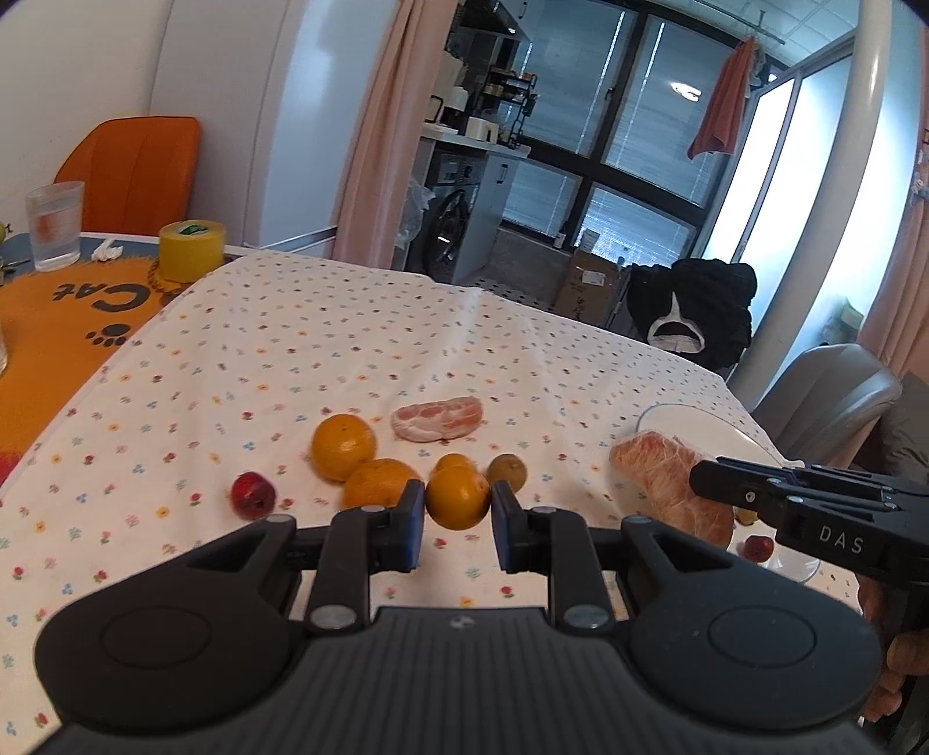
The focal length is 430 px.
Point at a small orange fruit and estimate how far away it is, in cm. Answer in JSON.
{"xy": [456, 491], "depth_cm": 14.2}
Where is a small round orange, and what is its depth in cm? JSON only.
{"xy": [343, 441], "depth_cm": 23.3}
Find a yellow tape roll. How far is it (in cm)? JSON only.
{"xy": [191, 247], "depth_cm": 37.3}
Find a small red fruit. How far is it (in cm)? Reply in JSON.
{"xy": [253, 496], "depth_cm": 19.7}
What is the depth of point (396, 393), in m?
0.332
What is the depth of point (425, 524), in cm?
23.7
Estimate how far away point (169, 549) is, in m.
0.170
